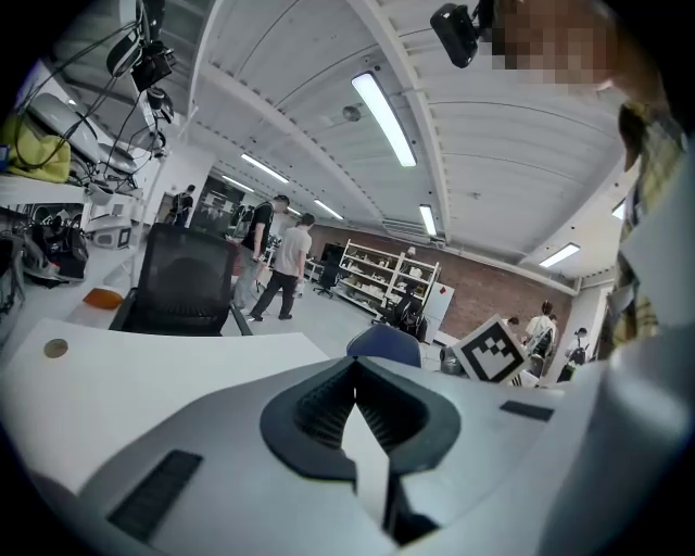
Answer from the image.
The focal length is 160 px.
which is deeper the spot at pixel (278, 363) or the spot at pixel (396, 165) Answer: spot at pixel (396, 165)
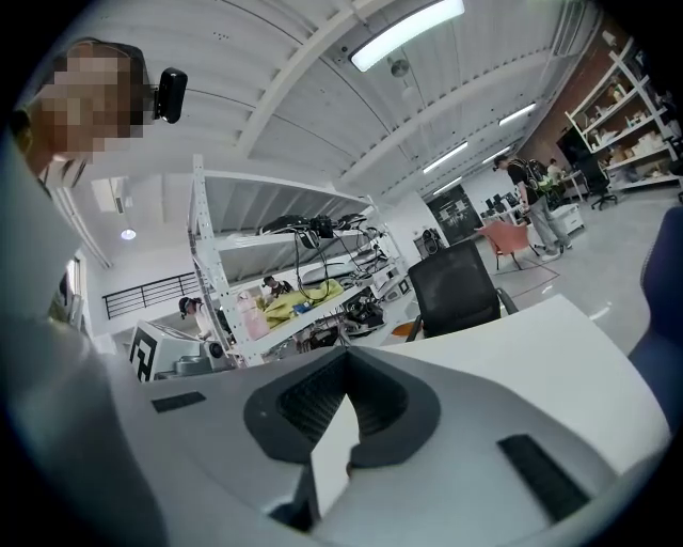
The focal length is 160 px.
which is deeper the spot at pixel (467, 209) or the spot at pixel (235, 145) Answer: spot at pixel (467, 209)
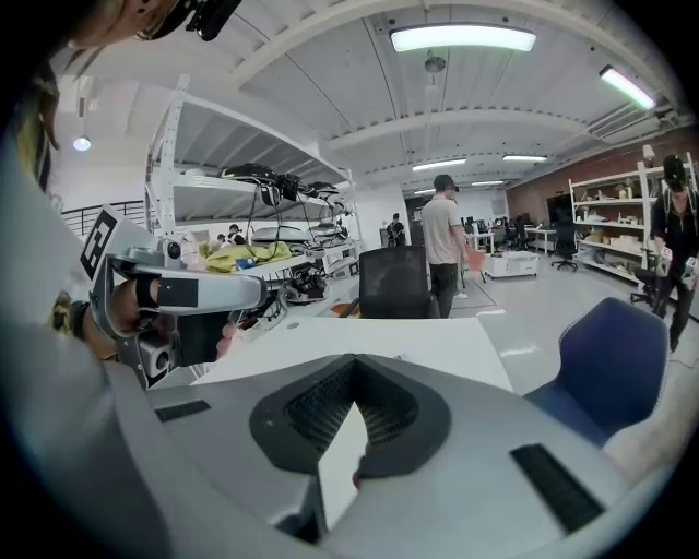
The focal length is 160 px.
which is deeper the spot at pixel (216, 305) or the spot at pixel (297, 213) Answer: spot at pixel (297, 213)
